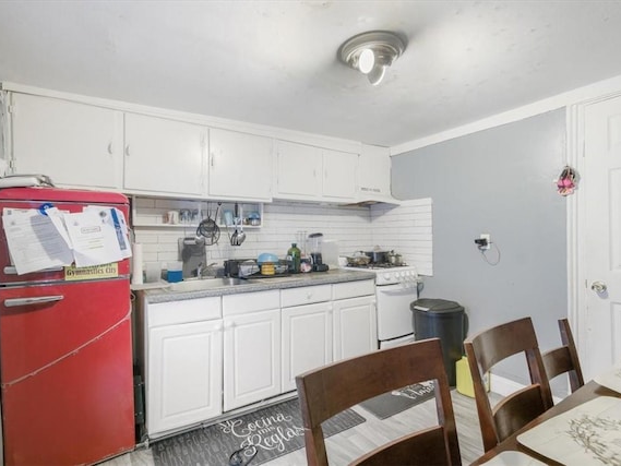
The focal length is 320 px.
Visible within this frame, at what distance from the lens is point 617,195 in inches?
82.5

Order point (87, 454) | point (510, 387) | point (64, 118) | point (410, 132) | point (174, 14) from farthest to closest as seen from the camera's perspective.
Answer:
point (410, 132)
point (510, 387)
point (64, 118)
point (87, 454)
point (174, 14)

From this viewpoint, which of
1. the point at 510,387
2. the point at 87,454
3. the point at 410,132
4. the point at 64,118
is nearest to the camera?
the point at 87,454

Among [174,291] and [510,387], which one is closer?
[174,291]

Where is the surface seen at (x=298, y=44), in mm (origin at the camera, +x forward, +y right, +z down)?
(1620, -61, -943)

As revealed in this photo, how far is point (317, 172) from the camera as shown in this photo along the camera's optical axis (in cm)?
311

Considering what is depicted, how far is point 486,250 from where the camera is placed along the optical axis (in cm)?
274

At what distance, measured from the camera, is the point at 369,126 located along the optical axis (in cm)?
288

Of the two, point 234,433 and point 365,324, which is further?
point 365,324

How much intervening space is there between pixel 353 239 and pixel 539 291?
1.82 meters

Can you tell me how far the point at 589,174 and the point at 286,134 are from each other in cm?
226

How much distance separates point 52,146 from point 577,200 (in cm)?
348

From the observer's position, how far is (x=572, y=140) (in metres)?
2.28

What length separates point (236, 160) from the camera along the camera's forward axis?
268cm

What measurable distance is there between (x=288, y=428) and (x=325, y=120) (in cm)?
232

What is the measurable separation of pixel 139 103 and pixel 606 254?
130 inches

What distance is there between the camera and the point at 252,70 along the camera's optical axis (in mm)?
1874

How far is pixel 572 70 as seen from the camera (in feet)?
6.45

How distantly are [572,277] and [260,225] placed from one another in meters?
2.42

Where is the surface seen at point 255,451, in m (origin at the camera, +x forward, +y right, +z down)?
(1.90, -0.32, 1.28)

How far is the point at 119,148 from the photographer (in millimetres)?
2223

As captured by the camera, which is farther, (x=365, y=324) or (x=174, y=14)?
(x=365, y=324)

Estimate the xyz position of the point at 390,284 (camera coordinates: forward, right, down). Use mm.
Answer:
(3015, 733, 473)
